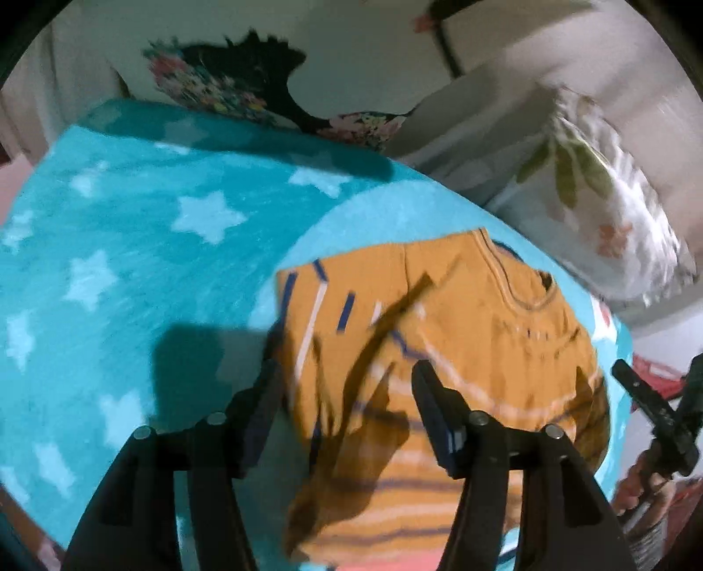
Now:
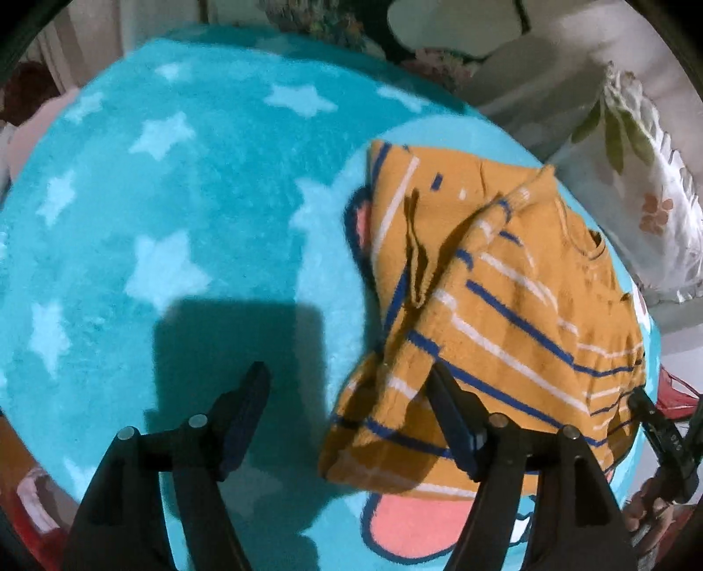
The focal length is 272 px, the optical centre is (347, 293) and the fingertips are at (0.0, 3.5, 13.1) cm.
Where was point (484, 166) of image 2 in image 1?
[409, 254]
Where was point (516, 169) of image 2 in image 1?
[448, 239]
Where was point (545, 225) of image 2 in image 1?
[476, 309]
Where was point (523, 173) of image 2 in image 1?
[455, 242]
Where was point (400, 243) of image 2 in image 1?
[310, 391]
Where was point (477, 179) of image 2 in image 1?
[399, 275]
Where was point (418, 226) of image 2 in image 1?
[324, 375]
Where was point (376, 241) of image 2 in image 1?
[291, 388]
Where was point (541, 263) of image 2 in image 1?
[467, 362]
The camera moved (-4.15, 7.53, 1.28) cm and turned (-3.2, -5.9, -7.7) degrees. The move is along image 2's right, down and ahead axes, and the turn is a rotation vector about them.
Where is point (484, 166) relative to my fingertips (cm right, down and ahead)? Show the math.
In image 1: (409, 254)
Lens distortion: too large to triangulate
Estimated depth: about 19.2 cm
Right of the camera: about 11.7 cm
Down from the camera: about -10.9 cm
Offset = (right, down, depth) - fingertips = (11.7, -10.9, 19.2) - (0.0, 3.5, 13.1) = (11.7, -14.4, 6.1) cm
If I closed now, would that point be between the fingertips? no
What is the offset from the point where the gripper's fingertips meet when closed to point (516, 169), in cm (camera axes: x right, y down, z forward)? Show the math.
In image 1: (448, 239)
Lens distortion: too large to triangulate
Estimated depth: about 20.4 cm
Right of the camera: about 16.3 cm
Down from the camera: about -12.0 cm
Offset = (right, down, depth) - fingertips = (16.3, -12.0, 20.4) - (0.0, 3.5, 13.1) = (16.3, -15.5, 7.3) cm
If I closed now, would that point be between the fingertips? no
